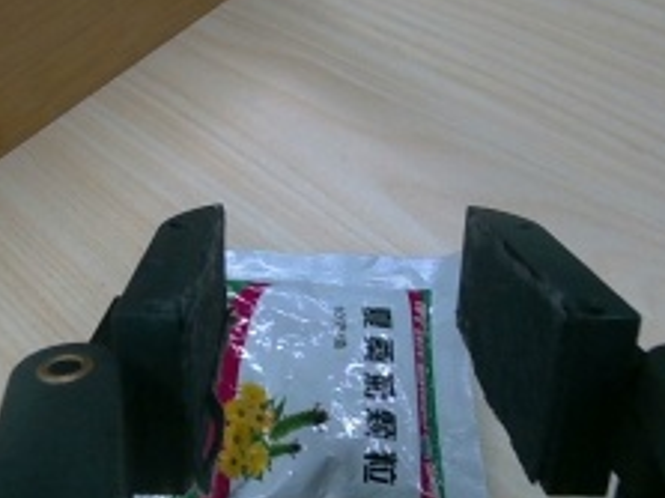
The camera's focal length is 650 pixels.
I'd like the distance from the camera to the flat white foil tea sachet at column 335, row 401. 14.4 cm
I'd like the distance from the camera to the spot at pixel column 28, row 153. 20.7 cm
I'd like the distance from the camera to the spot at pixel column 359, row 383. 14.7 cm
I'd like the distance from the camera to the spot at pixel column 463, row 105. 21.4 cm
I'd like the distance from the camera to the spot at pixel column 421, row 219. 18.9 cm
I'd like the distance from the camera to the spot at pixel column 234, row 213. 19.2 cm
